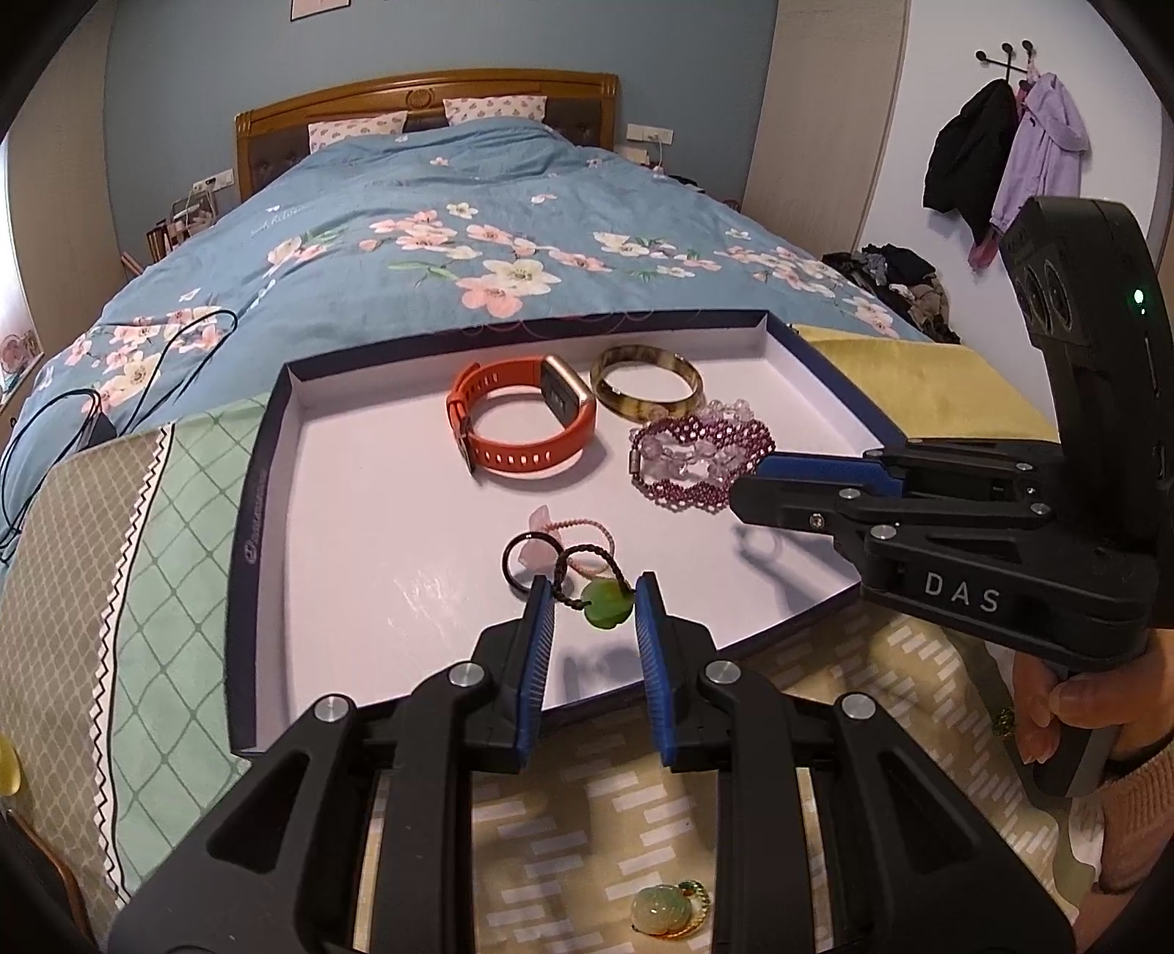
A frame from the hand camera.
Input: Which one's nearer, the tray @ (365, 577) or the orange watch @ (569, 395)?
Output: That would be the tray.
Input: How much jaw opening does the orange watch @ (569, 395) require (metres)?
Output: Probably around 0.062 m.
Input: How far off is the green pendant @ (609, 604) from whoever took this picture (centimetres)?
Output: That's 12.4 cm.
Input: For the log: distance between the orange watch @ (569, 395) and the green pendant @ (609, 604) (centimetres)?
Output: Straight line: 10.7 cm.
